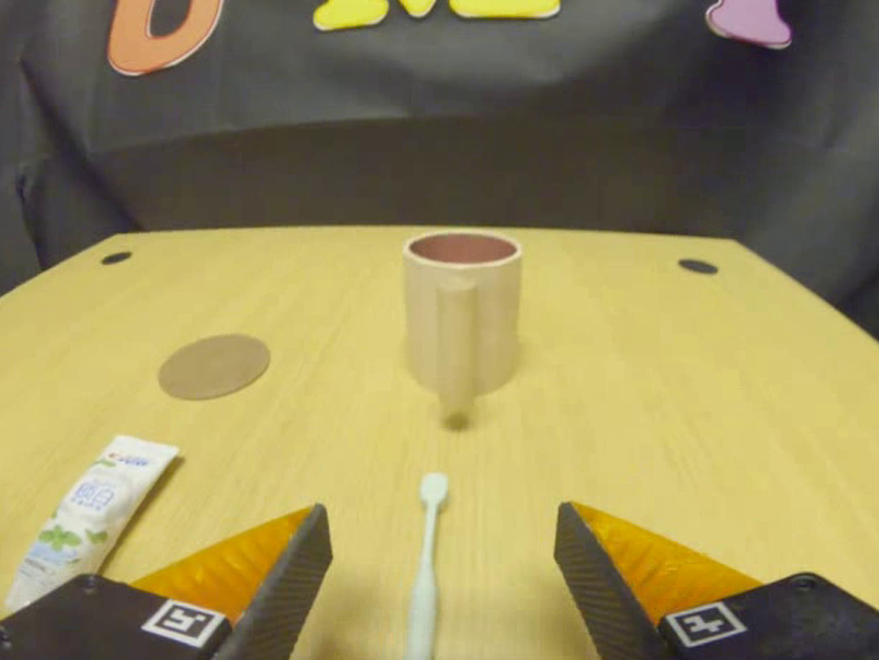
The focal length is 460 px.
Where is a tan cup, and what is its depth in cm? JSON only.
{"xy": [470, 324], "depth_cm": 25.4}
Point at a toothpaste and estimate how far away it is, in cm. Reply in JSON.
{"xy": [108, 498], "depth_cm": 16.4}
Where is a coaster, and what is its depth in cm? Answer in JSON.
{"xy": [209, 370], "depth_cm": 32.1}
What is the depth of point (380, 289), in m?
0.478
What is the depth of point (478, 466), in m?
0.243
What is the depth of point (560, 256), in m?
0.573
